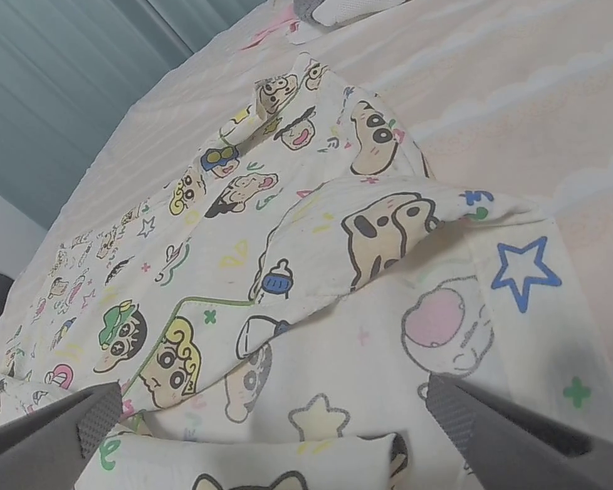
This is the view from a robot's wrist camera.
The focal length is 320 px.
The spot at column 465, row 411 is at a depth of 7.5 cm.
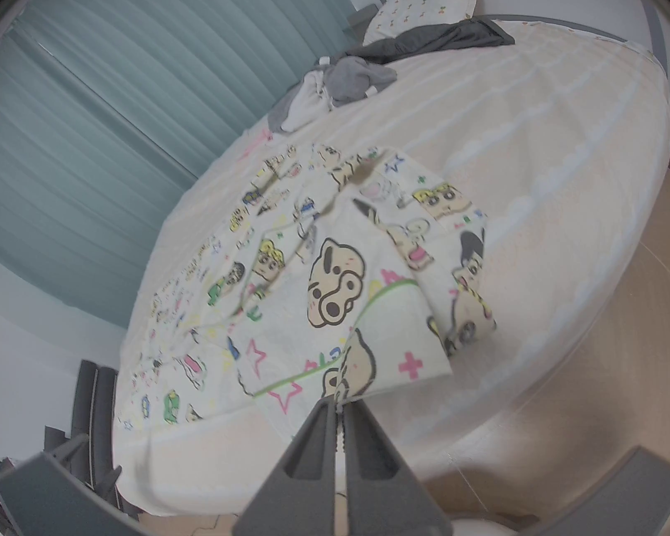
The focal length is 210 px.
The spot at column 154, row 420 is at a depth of 20.7 cm.
